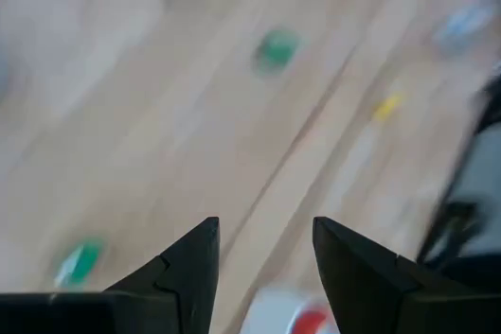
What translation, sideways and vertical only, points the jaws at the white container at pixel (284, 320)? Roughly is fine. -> Adjust 4 cm to the right and 19 cm down.
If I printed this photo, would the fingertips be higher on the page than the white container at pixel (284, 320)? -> Yes.
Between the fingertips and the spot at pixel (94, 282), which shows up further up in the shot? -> In the shot, the fingertips appear further up.
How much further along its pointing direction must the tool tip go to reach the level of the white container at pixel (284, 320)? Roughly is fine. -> Approx. 15 cm.
